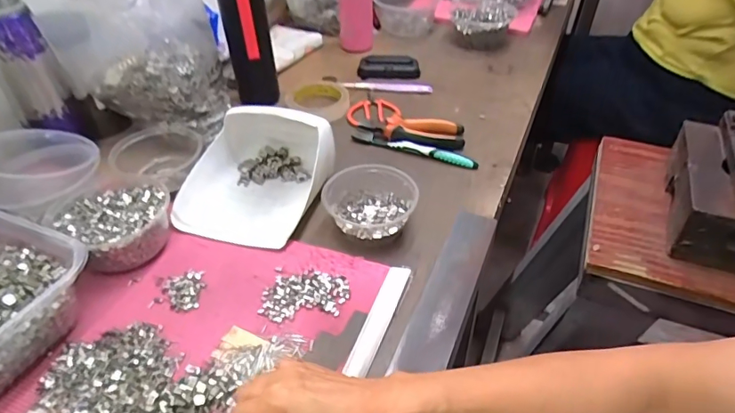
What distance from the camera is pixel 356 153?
719 mm

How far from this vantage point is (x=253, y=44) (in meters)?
0.731

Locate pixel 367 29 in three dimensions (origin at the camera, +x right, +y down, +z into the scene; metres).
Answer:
(0.001, -0.353, 1.000)

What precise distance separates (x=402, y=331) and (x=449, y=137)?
0.332 m

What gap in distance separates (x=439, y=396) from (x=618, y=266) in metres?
0.344

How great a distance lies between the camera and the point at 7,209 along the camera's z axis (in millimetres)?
550

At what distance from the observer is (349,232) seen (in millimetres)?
560

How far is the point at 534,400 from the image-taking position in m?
0.354

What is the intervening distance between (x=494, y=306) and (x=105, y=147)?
0.880m

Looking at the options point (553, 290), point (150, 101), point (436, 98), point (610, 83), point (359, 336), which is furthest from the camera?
point (610, 83)

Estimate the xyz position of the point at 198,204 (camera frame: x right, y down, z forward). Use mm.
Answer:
(-201, -3, 615)

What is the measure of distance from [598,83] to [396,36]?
579 mm

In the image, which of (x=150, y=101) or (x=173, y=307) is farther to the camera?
(x=150, y=101)

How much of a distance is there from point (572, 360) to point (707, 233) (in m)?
0.304

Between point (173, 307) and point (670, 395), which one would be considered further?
point (173, 307)

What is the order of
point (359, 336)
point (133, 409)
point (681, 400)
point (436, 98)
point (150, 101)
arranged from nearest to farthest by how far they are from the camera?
point (681, 400)
point (133, 409)
point (359, 336)
point (150, 101)
point (436, 98)

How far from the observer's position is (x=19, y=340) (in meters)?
0.436

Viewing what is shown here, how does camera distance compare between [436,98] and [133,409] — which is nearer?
[133,409]

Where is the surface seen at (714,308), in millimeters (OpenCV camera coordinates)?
(406, 119, 554)

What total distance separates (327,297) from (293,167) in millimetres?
220

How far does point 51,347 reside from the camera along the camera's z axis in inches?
18.60

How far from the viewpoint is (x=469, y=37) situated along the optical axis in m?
0.973

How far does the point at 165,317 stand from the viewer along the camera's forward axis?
49.6 centimetres
